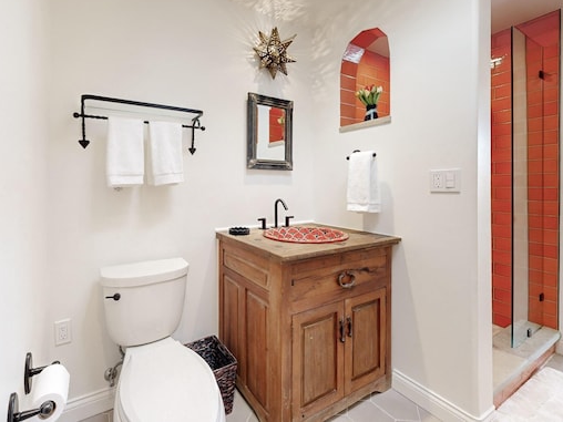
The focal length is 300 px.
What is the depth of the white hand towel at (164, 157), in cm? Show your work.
Edges: (165, 121), (168, 184)
Real size ≈ 35.3 cm
Size in pixels = √((168 - 165)² + (184 - 121)²) = 63 px
Distance = focal length · real size / size in pixels = 300 · 35.3 / 63 = 168.1 cm
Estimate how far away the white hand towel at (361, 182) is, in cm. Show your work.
Edges: (363, 151), (363, 212)
Real size ≈ 37.7 cm
Size in pixels = 212 - 151 = 61 px
Distance = focal length · real size / size in pixels = 300 · 37.7 / 61 = 185.4 cm
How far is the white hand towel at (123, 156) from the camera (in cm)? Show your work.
Edges: (125, 117), (125, 187)
Real size ≈ 36.0 cm
Size in pixels = 187 - 117 = 70 px
Distance = focal length · real size / size in pixels = 300 · 36.0 / 70 = 154.3 cm
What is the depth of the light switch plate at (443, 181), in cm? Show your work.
Edges: (429, 181), (460, 181)
Real size ≈ 16.1 cm
Size in pixels = 460 - 429 = 31 px
Distance = focal length · real size / size in pixels = 300 · 16.1 / 31 = 155.8 cm
